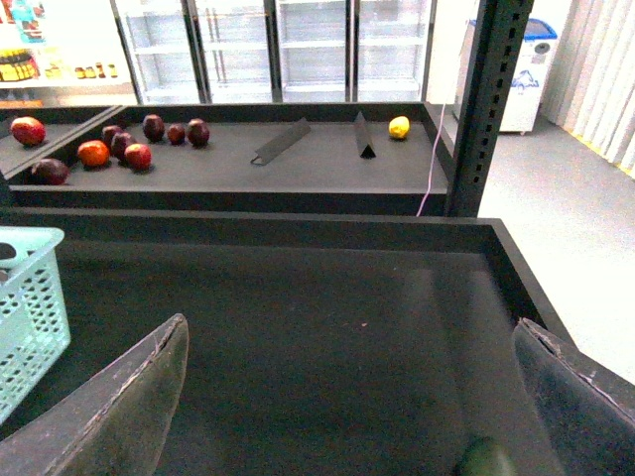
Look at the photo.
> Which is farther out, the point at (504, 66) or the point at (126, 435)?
the point at (504, 66)
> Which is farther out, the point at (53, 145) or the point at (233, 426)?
the point at (53, 145)
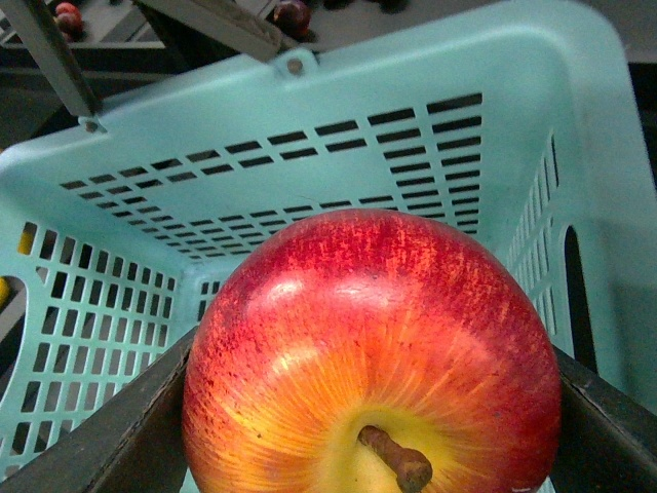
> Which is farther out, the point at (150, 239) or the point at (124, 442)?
the point at (150, 239)
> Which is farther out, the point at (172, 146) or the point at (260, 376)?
the point at (172, 146)
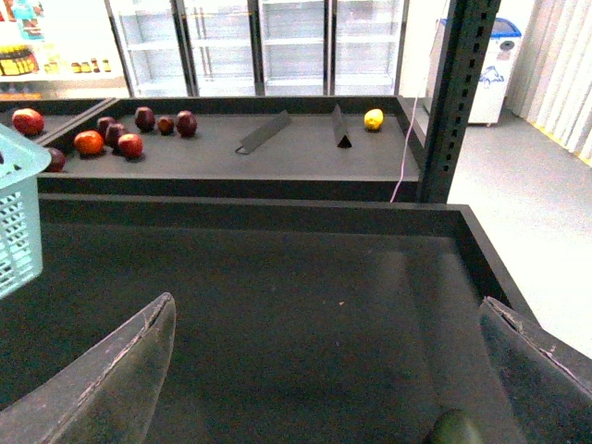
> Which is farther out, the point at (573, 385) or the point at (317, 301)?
the point at (317, 301)
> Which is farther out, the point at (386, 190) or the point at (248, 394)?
the point at (386, 190)
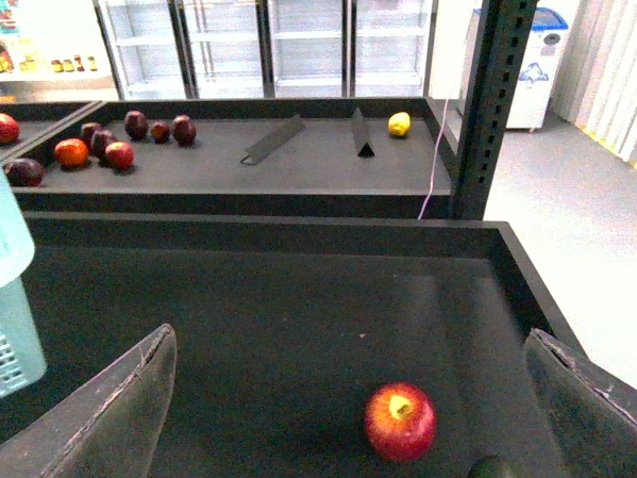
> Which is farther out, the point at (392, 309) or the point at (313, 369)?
the point at (392, 309)
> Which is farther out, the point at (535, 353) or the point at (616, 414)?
the point at (535, 353)
